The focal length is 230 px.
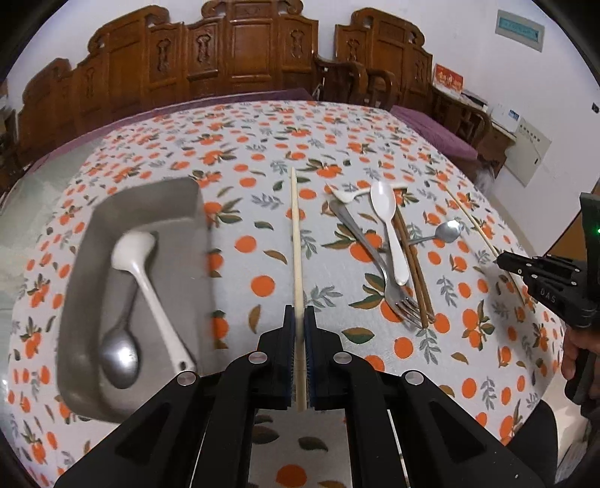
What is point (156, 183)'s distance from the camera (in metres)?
0.19

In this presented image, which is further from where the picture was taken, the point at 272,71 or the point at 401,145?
the point at 272,71

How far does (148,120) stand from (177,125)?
0.15m

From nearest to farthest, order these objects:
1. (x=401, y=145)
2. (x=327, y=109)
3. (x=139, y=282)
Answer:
1. (x=139, y=282)
2. (x=401, y=145)
3. (x=327, y=109)

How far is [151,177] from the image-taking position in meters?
0.28

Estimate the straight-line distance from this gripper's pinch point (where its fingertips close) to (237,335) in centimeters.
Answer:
6.6

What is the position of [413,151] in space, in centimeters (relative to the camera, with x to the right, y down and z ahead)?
(24.2, -22.2, 41.4)

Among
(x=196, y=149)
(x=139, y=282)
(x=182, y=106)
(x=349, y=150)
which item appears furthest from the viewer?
(x=182, y=106)

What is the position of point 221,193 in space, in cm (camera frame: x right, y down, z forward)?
(-9.5, -7.6, 26.5)

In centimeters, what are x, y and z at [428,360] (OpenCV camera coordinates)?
(11.2, 9.1, 16.4)

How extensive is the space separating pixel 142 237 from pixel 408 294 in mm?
265

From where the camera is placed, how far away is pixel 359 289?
0.20 metres

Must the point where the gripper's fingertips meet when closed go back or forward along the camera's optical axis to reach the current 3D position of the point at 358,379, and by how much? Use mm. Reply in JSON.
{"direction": "back", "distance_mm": 62}

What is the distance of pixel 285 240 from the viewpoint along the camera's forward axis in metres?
0.23

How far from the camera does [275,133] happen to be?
0.38 metres

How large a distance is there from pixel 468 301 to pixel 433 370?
98 mm

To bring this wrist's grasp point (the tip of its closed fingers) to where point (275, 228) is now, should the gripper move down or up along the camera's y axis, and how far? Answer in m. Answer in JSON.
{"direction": "up", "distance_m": 0.063}

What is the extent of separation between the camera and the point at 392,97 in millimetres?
629

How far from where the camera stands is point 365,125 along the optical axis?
469 millimetres

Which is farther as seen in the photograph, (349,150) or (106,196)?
(349,150)

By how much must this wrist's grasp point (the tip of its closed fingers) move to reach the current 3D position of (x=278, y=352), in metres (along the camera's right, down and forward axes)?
(-0.008, 0.004, -0.044)

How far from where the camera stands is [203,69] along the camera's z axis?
2.611ft

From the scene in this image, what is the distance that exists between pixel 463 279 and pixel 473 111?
1.26 m

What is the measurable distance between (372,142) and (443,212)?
0.21 meters

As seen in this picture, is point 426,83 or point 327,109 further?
point 426,83

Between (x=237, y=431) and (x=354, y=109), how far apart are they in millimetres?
703

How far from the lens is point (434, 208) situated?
0.29m
